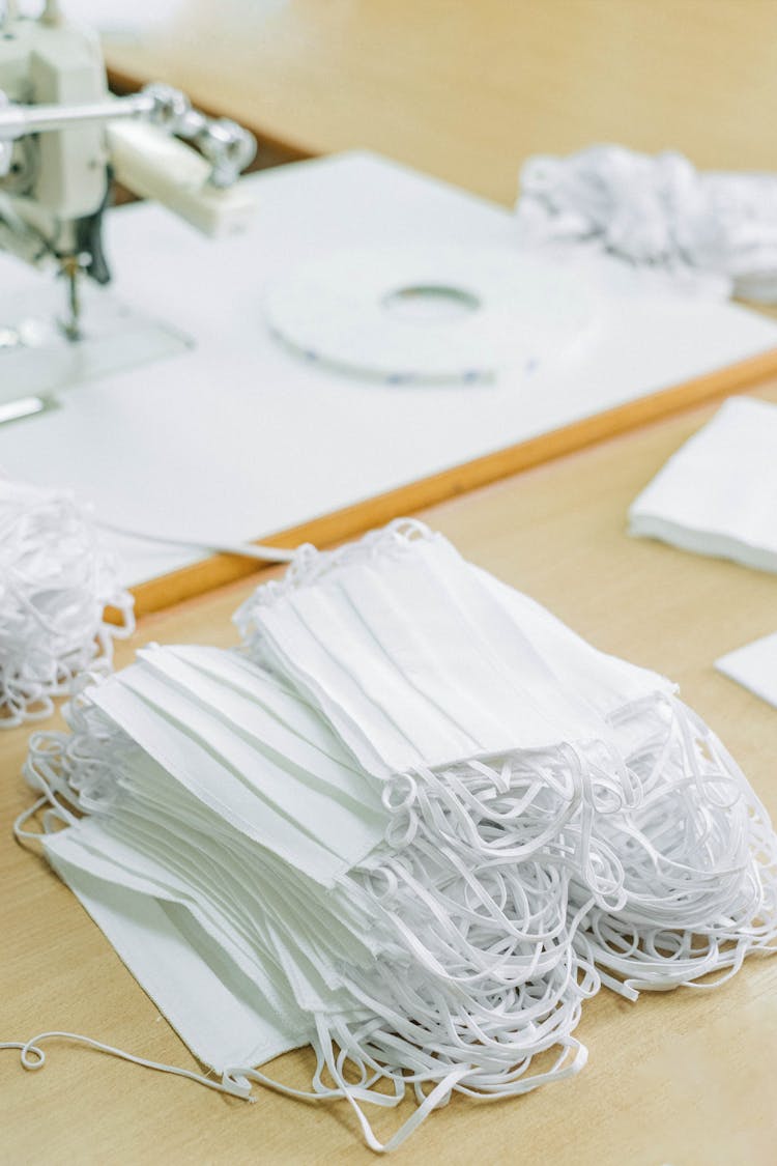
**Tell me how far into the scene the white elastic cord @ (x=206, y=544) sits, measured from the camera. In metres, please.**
1.128

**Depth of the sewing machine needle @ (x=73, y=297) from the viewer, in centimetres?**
129.0

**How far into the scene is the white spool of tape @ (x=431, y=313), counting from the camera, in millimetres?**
1368

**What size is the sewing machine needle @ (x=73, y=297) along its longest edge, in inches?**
1.9

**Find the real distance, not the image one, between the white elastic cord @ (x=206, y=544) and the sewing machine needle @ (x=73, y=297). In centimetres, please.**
23.7

